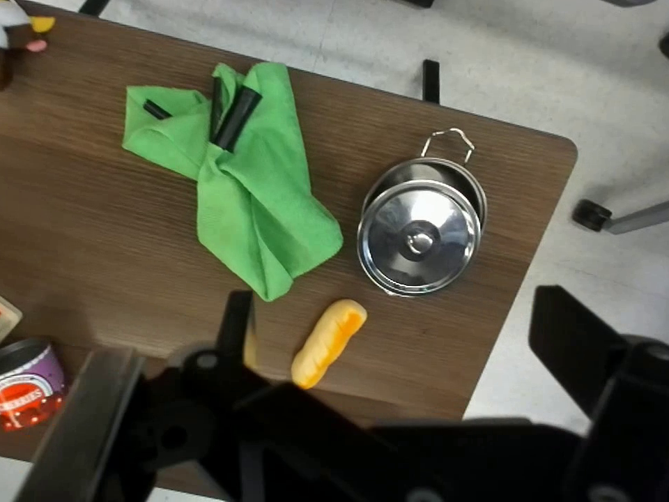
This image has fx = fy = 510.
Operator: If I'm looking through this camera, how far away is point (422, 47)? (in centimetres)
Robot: 108.4 cm
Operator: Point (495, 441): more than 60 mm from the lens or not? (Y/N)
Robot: Y
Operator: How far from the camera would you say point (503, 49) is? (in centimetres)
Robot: 108.6 cm
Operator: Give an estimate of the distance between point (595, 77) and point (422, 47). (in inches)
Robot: 14.6 in
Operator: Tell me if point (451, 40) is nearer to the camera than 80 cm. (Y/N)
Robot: N
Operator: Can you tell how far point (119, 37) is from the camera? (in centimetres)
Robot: 39.4 cm
